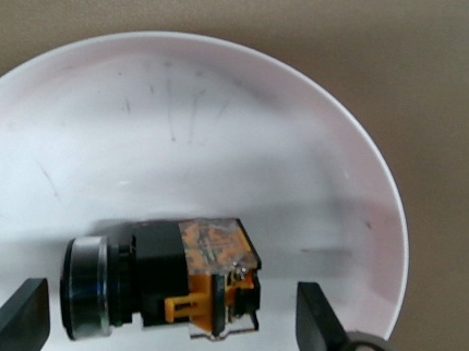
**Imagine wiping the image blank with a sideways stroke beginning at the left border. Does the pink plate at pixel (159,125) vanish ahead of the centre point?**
Yes

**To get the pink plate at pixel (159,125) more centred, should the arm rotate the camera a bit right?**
No

